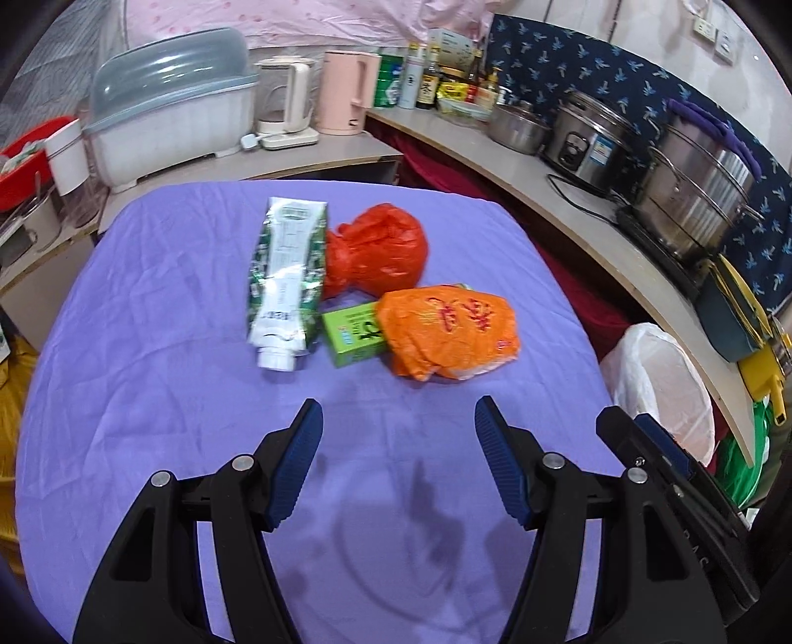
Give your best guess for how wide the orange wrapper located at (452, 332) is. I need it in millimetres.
81 millimetres
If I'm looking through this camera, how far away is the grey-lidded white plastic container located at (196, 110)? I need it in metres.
0.389 metres
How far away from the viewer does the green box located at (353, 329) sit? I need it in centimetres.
24.2 centimetres
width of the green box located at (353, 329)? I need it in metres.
0.041 metres
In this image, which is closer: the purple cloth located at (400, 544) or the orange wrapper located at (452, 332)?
the purple cloth
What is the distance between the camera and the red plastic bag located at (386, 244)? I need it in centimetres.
25.3 centimetres
